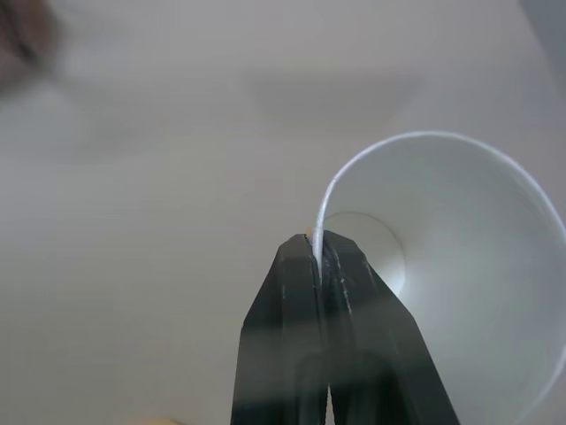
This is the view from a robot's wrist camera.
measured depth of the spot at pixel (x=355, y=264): 0.073 m
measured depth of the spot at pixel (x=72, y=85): 0.241 m
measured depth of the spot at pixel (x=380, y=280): 0.070 m
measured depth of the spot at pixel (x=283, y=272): 0.072 m
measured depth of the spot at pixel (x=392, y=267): 0.154 m
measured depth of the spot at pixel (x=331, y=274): 0.074 m
